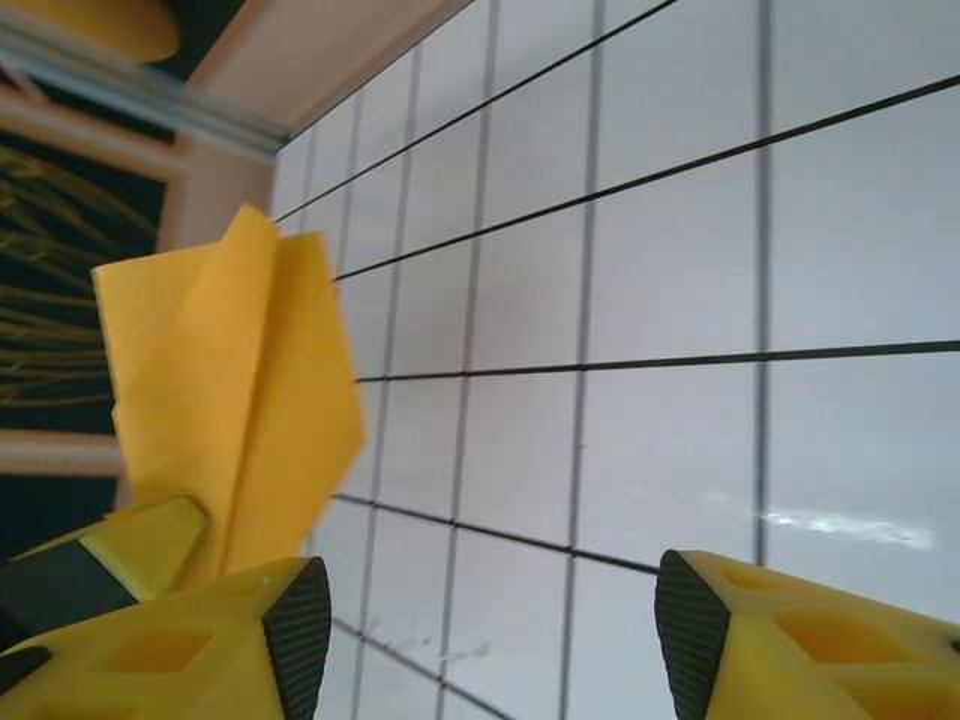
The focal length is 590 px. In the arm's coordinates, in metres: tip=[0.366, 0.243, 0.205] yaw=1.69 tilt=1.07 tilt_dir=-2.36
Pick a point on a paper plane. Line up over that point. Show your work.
Paper plane: pixel (225, 405)
Going straight down, the gripper lands at: (884, 557)
Gap right in the image ≈ -0.163 m
Gap up in the image ≈ 0.061 m
Image right, in the arm's axes = (cos(yaw), sin(yaw)) = (cos(1.69), sin(1.69)) = (-0.119, 0.993)
Image up, in the arm's axes = (-sin(yaw), cos(yaw)) = (-0.993, -0.119)
Move = gap right · image right + gap up · image up = -0.163 · (-0.119, 0.993) + 0.061 · (-0.993, -0.119) = (-0.041, -0.169) m
Goal = tip + move = (0.366, 0.243) + (-0.041, -0.169) = (0.325, 0.074) m
Distance to move = √((-0.041)² + (-0.169)²) = 0.174 m
Lined up to begin with (within 0.02 m)? 0.174 ≥ 0.02, so no
